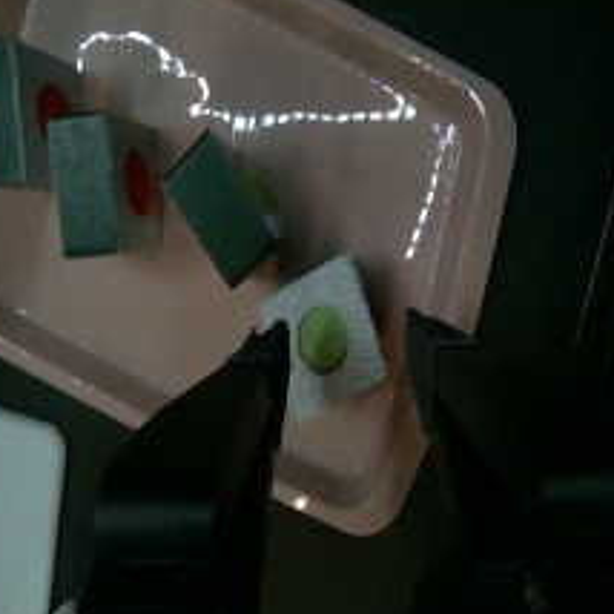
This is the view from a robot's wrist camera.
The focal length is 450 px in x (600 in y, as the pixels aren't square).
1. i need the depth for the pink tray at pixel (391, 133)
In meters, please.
0.179
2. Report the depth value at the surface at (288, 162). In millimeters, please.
185
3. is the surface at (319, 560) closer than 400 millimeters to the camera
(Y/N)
Y
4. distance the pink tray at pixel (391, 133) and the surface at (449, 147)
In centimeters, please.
2.4
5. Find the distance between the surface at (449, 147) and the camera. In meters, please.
0.177
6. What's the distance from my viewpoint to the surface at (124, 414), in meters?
0.200
